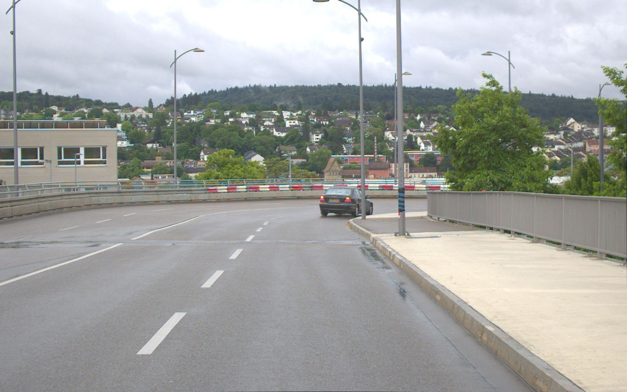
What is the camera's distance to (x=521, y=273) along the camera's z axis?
15.6 m

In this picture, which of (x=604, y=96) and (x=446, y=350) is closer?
(x=446, y=350)

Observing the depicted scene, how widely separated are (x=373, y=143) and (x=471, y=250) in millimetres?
22668

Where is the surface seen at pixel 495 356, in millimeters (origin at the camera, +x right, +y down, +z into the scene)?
(1568, 1392, 9546)

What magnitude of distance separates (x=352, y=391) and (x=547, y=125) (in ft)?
102

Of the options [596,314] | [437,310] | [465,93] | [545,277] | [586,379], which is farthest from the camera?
[465,93]

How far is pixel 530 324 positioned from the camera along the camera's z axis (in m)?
10.4

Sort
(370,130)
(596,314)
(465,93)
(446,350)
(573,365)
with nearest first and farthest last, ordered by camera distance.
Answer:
1. (573,365)
2. (446,350)
3. (596,314)
4. (465,93)
5. (370,130)

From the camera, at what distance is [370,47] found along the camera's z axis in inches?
1701

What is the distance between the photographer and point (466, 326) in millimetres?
11732

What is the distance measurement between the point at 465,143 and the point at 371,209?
18.5 feet

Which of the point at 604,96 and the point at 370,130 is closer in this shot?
the point at 604,96

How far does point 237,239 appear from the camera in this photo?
27255 mm

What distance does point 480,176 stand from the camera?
1506 inches

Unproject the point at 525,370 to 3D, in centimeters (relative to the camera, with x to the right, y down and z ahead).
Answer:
(164, 136, 859)

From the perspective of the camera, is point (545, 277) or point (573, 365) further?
point (545, 277)

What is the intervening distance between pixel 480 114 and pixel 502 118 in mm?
810

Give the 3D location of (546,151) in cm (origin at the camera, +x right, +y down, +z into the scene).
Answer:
(844, -145, 4023)

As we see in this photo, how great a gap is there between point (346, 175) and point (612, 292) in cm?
6171

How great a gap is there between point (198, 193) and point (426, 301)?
4992cm

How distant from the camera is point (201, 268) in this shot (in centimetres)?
1870

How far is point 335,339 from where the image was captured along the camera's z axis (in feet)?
34.9

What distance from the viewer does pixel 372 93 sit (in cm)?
4332
